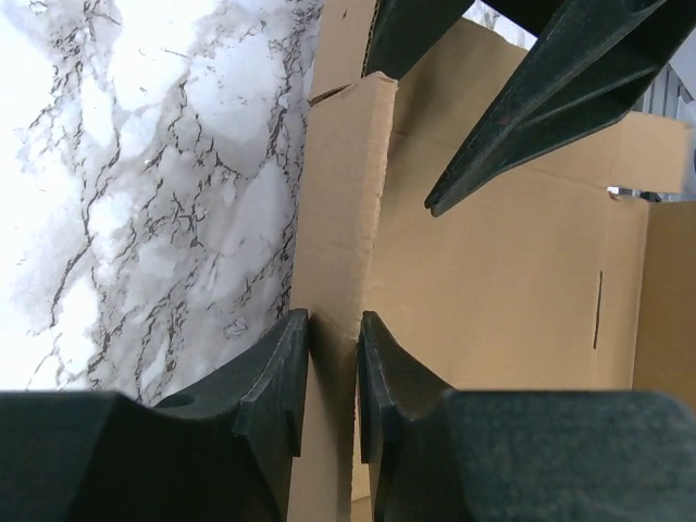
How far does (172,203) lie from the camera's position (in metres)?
0.190

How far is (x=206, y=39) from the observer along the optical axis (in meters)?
0.212

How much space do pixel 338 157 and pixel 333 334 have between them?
0.181 ft

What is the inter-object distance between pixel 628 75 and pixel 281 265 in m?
0.158

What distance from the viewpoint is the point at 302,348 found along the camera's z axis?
131 mm

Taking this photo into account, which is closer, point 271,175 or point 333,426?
point 333,426

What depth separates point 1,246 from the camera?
155 mm

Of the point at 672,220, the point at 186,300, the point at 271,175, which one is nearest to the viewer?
the point at 186,300

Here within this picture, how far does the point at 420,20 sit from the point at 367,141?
5.9cm

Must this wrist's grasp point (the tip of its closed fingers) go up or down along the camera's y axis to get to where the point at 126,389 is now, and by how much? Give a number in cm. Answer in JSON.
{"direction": "down", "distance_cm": 3.0}

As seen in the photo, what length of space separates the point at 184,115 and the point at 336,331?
0.139 meters

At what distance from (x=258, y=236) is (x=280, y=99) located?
0.078 meters

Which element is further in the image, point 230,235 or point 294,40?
point 294,40

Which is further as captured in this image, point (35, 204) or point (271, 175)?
point (271, 175)

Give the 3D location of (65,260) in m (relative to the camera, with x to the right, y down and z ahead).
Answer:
(-0.112, -0.002, 0.165)

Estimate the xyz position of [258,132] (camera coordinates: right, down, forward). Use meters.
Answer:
(-0.048, -0.069, 0.219)

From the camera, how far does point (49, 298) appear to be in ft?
0.525

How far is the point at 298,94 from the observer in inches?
9.30

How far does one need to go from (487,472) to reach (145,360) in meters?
0.173

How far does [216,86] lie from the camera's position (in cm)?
21.1

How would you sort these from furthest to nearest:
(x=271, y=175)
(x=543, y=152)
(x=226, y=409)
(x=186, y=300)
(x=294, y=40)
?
1. (x=294, y=40)
2. (x=271, y=175)
3. (x=186, y=300)
4. (x=543, y=152)
5. (x=226, y=409)

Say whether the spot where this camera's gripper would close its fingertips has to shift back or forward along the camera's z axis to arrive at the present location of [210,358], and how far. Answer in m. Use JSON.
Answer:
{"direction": "forward", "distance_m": 0.039}

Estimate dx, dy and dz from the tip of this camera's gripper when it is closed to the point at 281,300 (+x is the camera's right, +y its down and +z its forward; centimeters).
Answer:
(-2.8, -0.2, 6.1)

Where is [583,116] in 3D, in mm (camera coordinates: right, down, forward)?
(82, -53, 150)

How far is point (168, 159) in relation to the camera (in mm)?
192

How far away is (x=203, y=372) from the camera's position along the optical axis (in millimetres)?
185

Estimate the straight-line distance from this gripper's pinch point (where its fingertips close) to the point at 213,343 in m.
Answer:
0.070
